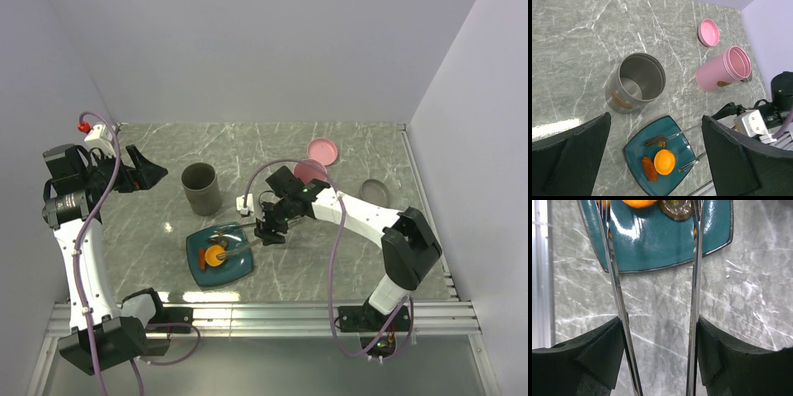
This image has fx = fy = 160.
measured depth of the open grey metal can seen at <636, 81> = 18.2 inches
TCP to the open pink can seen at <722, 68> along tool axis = 12.0 inches
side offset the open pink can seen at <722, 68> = Right 7.5 inches
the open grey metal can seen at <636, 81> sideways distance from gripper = Left 2.8 inches
